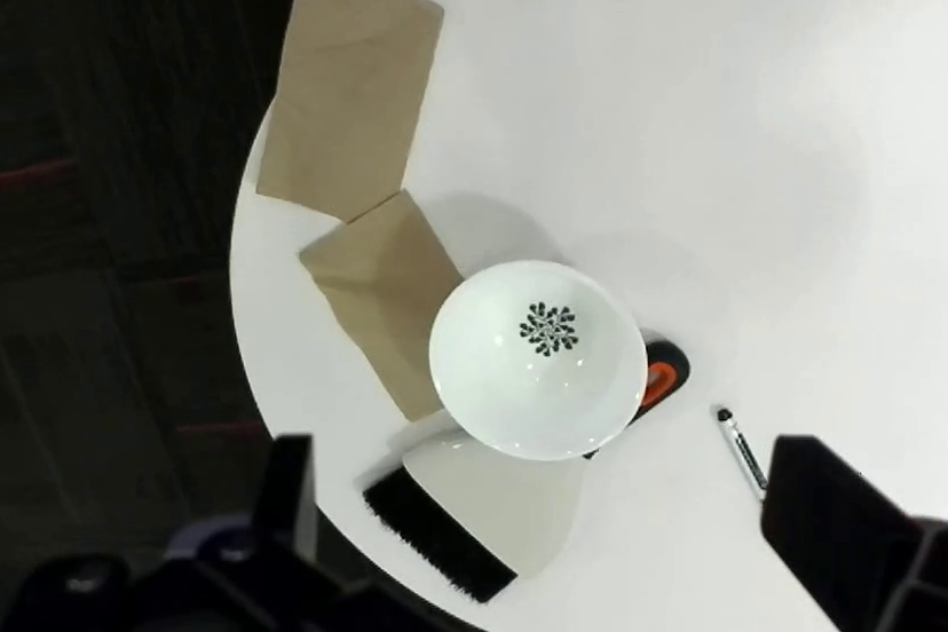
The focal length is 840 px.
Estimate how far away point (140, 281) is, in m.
1.580
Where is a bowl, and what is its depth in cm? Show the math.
Location: (538, 355)
Edge pixels: (429, 360), (646, 360)
Size in the image = 646 - 429 = 217 px
True size: about 14.2 cm
Distance = focal length * true size / size in the image = 840 * 14.2 / 217 = 55.0 cm
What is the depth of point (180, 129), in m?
1.410
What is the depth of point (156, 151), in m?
1.441
